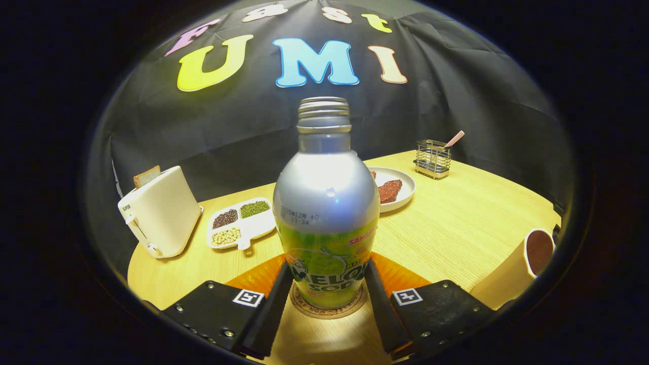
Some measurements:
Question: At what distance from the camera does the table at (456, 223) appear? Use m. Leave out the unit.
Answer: 0.214

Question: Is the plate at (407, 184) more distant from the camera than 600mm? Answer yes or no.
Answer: No

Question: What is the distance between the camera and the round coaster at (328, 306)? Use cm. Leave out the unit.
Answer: 11.9

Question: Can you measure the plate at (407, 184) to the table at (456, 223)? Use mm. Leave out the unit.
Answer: 146

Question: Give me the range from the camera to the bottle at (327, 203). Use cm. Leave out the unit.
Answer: 7.3

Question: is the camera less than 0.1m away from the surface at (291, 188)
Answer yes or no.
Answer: Yes

